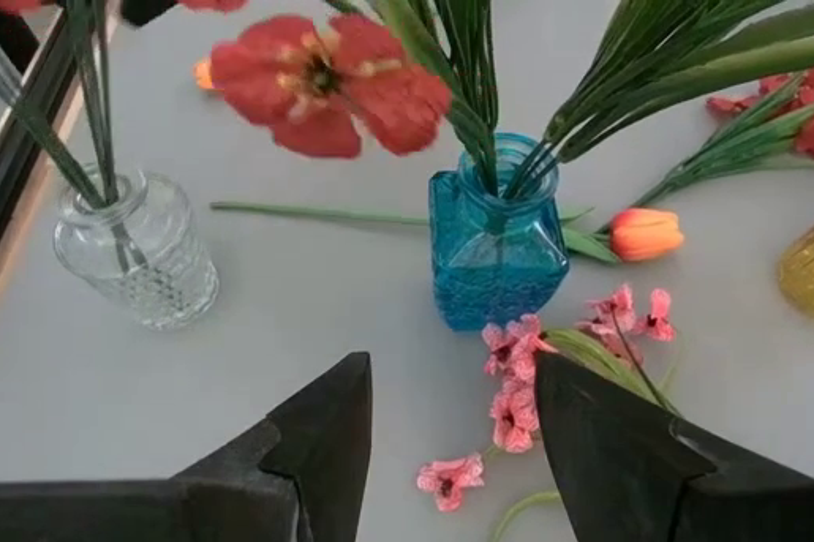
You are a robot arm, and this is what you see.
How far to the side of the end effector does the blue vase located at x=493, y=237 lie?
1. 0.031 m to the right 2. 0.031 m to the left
1
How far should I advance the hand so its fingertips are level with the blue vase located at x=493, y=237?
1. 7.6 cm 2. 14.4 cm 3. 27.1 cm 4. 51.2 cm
2
